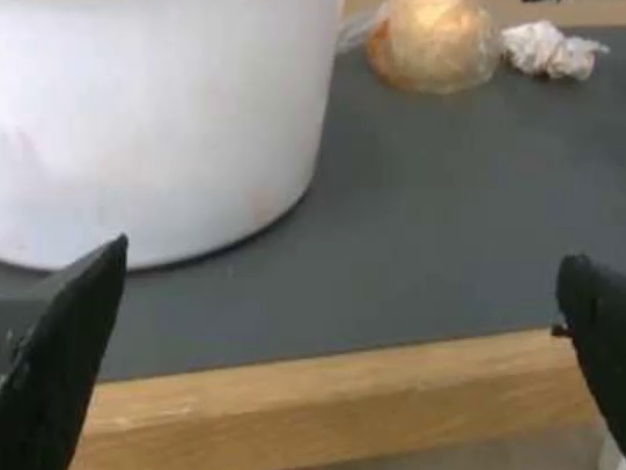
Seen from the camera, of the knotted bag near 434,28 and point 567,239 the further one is the knotted bag near 434,28.
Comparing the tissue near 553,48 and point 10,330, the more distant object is the tissue near 553,48.
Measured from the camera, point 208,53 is 18.6cm away.
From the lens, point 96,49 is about 17.2cm away.
